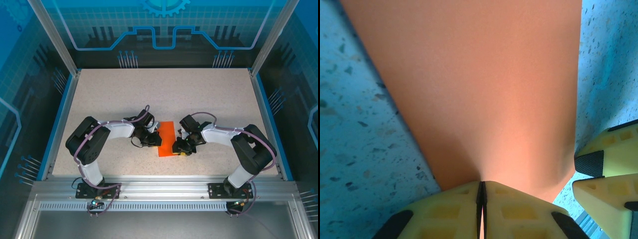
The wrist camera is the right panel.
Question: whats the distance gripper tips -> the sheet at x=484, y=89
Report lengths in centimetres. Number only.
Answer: 4.9

